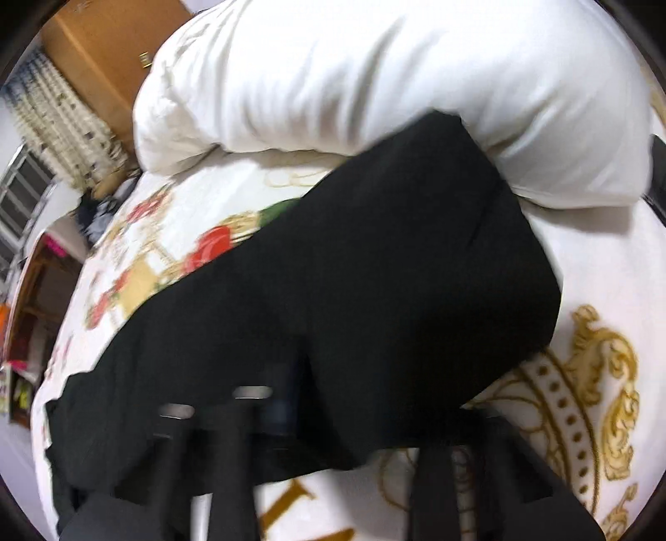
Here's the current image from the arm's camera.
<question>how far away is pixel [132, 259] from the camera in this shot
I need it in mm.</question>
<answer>372 mm</answer>
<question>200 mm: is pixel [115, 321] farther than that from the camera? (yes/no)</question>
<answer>Yes</answer>
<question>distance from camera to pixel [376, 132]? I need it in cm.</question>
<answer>15.0 cm</answer>
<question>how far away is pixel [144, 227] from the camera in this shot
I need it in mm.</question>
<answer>431 mm</answer>
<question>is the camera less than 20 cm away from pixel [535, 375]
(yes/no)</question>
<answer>Yes</answer>
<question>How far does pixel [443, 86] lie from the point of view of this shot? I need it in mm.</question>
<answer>94 mm</answer>
